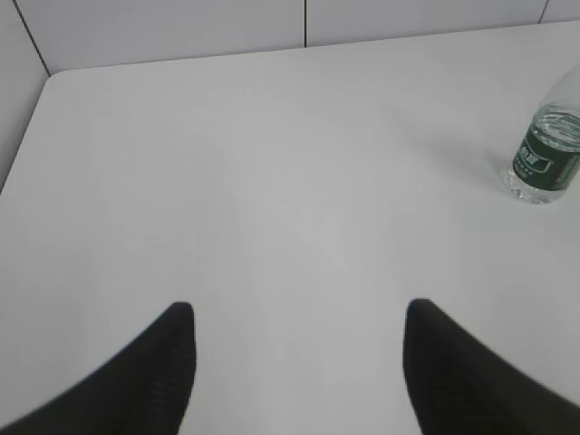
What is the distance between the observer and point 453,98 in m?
0.609

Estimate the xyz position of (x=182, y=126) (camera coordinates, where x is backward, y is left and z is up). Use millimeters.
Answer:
(-589, 142, 101)

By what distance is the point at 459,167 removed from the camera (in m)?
0.517

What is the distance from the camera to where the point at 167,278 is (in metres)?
0.429

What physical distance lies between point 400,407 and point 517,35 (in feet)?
2.053

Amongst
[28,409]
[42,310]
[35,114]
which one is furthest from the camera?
[35,114]

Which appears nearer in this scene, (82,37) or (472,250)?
(472,250)

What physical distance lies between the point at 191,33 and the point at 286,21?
14.7cm

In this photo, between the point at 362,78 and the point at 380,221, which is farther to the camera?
the point at 362,78

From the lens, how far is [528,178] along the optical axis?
461 millimetres

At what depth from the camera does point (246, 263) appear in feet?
1.434

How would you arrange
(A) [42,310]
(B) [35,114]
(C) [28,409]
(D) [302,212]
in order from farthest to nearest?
(B) [35,114] > (D) [302,212] > (A) [42,310] > (C) [28,409]

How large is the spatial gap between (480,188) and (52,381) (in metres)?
0.453

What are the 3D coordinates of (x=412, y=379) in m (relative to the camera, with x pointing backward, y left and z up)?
(-0.106, -0.029, -0.042)

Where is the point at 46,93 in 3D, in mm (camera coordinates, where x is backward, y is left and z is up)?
(-652, 353, 158)

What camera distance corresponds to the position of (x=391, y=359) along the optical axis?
36.7cm

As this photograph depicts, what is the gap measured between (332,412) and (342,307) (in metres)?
0.090

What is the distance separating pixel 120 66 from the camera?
69.6 centimetres

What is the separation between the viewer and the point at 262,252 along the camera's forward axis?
44.6 cm

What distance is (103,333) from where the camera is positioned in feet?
1.288

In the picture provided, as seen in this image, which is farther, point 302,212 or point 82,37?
point 82,37

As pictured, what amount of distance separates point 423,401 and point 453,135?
1.657ft

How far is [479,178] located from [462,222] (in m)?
0.073
